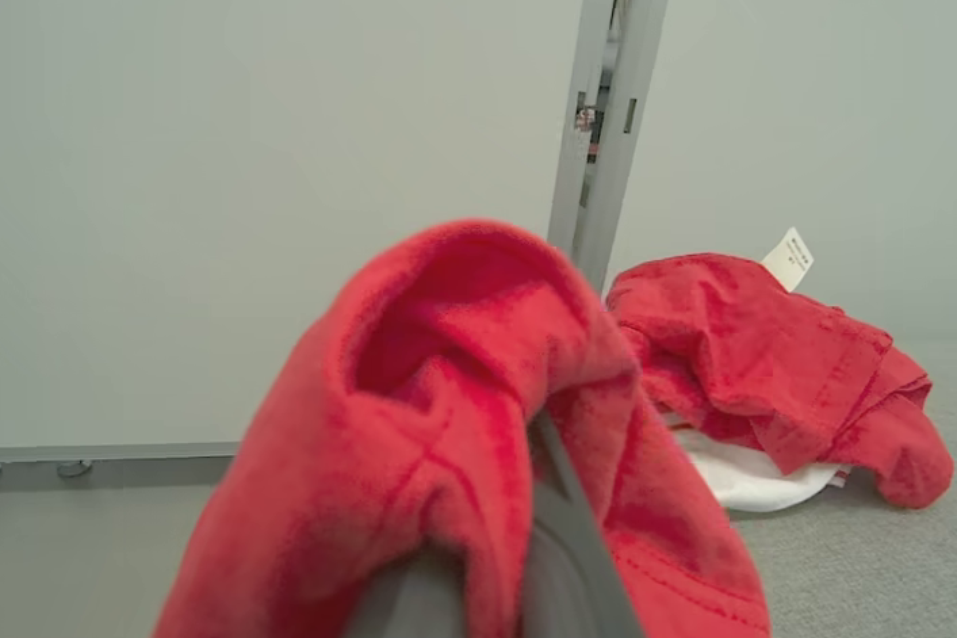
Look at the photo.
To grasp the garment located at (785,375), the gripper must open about 0.089 meters.
